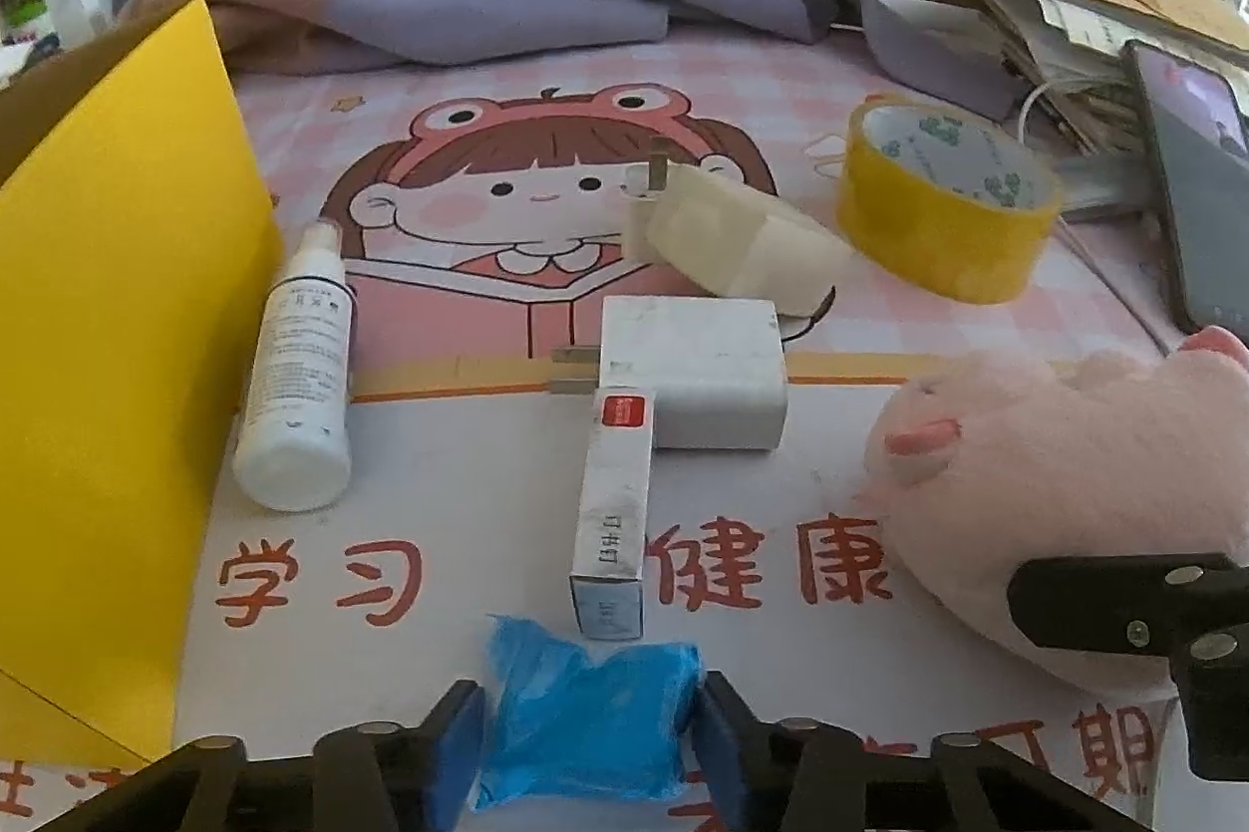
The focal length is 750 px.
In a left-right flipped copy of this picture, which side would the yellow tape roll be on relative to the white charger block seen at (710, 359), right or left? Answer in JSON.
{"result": "left"}

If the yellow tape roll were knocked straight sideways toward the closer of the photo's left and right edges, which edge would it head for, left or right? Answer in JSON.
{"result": "right"}

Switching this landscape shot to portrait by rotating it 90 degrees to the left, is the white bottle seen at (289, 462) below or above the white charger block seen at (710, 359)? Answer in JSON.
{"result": "below"}

